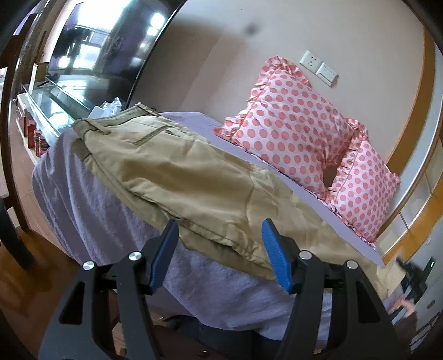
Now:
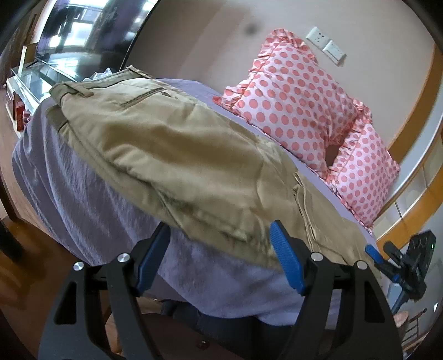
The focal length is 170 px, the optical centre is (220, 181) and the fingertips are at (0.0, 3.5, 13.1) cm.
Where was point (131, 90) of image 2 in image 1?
[140, 129]
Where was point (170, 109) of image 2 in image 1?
[173, 146]
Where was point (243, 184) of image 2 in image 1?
[233, 206]
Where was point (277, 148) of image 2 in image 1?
[271, 174]
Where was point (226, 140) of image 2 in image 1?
[219, 171]
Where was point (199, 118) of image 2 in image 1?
[197, 154]
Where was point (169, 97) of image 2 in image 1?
[172, 135]
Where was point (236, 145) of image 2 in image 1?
[228, 175]
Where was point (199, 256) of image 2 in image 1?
[196, 265]
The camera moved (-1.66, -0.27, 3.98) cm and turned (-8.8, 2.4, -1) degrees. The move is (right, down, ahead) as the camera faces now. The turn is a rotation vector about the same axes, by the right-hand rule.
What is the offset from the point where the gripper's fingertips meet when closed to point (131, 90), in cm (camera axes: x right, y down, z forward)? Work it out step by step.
Same point in image 1: (140, 129)
Lens distortion: too large to triangulate
Estimated depth ≈ 15.5 cm
Right of the camera ≈ -10.3 cm
Down from the camera ≈ -10.4 cm
From the fingertips = (right, down, depth) - fingertips = (-10.3, -10.4, 15.5) - (0.0, 3.5, 13.1) = (-10.3, -13.9, 2.4) cm
If I closed now, would that point be between the fingertips? no
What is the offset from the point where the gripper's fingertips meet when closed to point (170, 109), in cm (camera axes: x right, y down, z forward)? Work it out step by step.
Same point in image 1: (173, 146)
Lens distortion: small
Without the rotation = (173, 146) rotated by (8.8, -2.4, 1) degrees = (164, 116)
Shift in y = 116 - 109 = 7 px, too small to triangulate
Estimated depth ≈ 15.6 cm
Right of the camera ≈ -5.1 cm
Down from the camera ≈ -7.3 cm
From the fingertips = (right, down, depth) - fingertips = (-5.1, -7.3, 15.6) - (0.0, 3.5, 13.1) = (-5.1, -10.8, 2.5) cm
If I closed now, would that point be between the fingertips? no
